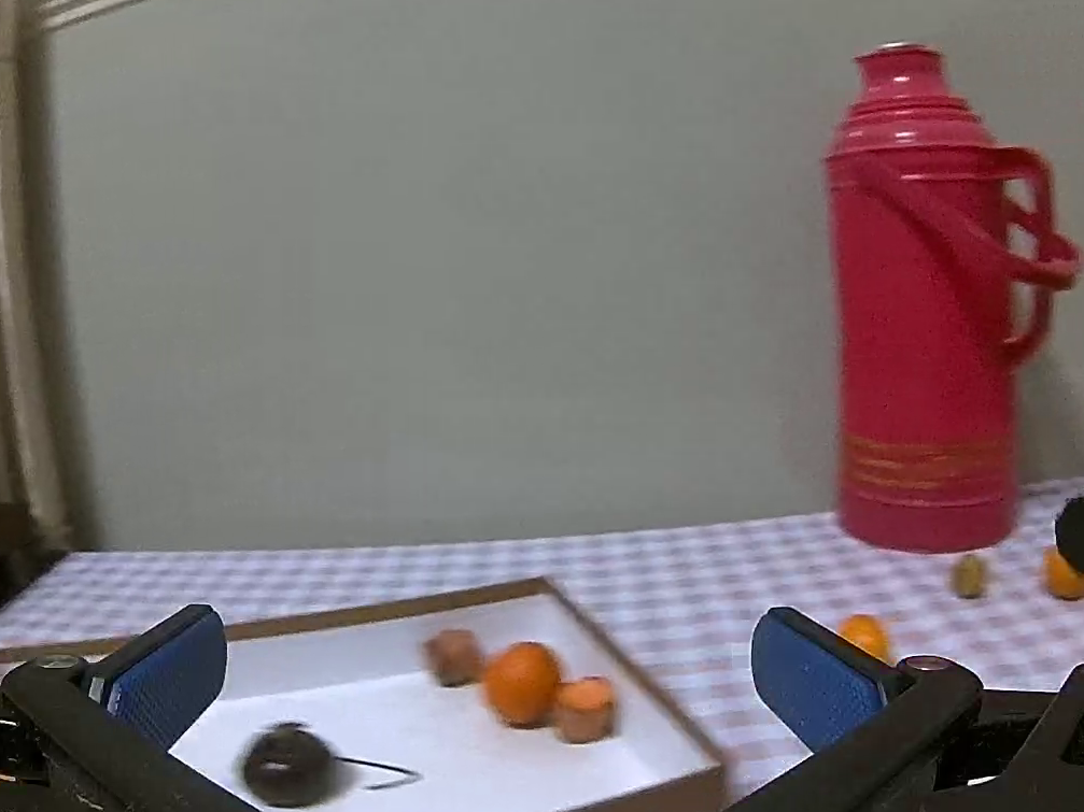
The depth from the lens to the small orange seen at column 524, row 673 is 36 centimetres.
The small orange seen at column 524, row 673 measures 3 centimetres across.
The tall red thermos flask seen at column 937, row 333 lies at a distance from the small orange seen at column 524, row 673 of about 36 centimetres.
